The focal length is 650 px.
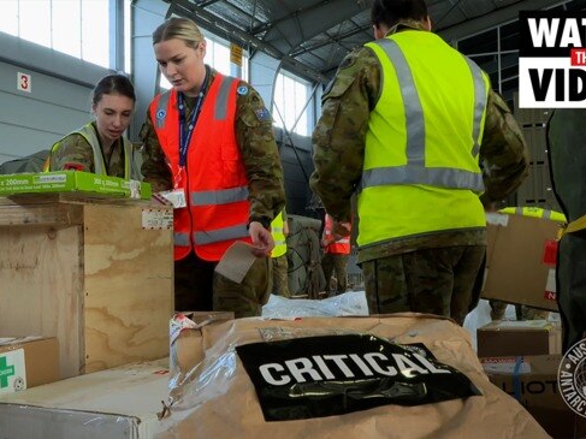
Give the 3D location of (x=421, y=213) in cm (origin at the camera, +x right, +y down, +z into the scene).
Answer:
(35, -2, 179)

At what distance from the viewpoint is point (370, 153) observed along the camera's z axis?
6.17 ft

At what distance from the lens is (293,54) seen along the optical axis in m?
12.0

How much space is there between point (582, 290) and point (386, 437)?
950mm

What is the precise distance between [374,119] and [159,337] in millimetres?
873

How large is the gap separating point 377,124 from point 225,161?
1.87 ft

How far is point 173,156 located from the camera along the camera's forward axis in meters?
2.24

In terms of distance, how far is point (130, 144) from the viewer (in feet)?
8.64

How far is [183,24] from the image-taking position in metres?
2.19

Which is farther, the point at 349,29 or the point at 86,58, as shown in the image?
the point at 349,29

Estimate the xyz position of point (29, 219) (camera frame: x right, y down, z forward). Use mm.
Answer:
(-636, 0, 1543)

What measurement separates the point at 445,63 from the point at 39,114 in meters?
6.38

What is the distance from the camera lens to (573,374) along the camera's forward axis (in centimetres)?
150

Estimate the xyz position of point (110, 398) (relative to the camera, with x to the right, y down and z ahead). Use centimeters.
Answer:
(-36, 35, 125)

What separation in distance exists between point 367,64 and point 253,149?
1.68 ft

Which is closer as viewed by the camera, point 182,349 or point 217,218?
point 182,349

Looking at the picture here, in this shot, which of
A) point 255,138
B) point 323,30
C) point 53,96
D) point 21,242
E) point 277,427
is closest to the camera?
point 277,427

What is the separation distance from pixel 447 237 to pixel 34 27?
21.8 ft

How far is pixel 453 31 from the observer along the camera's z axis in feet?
42.9

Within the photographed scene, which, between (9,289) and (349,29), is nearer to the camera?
(9,289)

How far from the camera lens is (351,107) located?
6.00ft

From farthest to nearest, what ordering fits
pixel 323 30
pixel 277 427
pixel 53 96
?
1. pixel 323 30
2. pixel 53 96
3. pixel 277 427

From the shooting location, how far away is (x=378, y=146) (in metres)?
1.86
